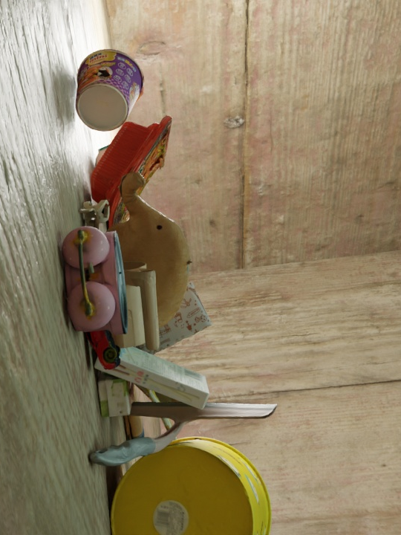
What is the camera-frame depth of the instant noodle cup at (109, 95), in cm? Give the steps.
Edge pixels: (108, 49), (108, 131)
Physical size parallel to the image plane ≈ 13.0 cm
Size in the image = 131 - 49 = 82 px
Focal length ≈ 680 px
Distance = focal length * physical size / size in the image = 680 * 13.0 / 82 = 107.8 cm
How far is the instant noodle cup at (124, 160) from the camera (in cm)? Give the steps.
Edge pixels: (171, 120), (109, 210)
Physical size parallel to the image plane ≈ 17.9 cm
Size in the image = sqrt((171 - 109)^2 + (210 - 120)^2) = 109 px
Distance = focal length * physical size / size in the image = 680 * 17.9 / 109 = 111.7 cm
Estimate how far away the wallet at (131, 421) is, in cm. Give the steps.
Edge pixels: (128, 385), (138, 436)
Physical size parallel to the image plane ≈ 9.8 cm
Size in the image = sqrt((138 - 128)^2 + (436 - 385)^2) = 52 px
Distance = focal length * physical size / size in the image = 680 * 9.8 / 52 = 128.2 cm
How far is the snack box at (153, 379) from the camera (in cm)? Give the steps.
Edge pixels: (95, 360), (205, 404)
Physical size parallel to the image plane ≈ 16.2 cm
Size in the image = sqrt((205 - 95)^2 + (404 - 360)^2) = 118 px
Distance = focal length * physical size / size in the image = 680 * 16.2 / 118 = 93.4 cm
